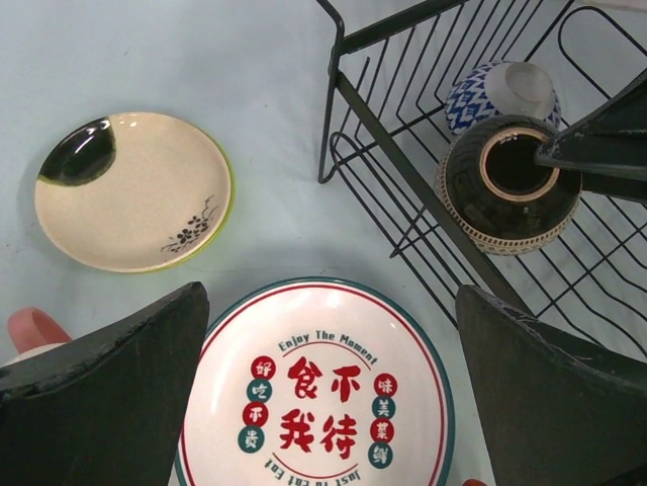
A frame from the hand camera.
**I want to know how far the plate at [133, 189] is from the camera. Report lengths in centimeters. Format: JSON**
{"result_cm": 37.5}

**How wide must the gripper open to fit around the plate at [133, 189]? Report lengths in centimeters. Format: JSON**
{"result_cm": 15.5}

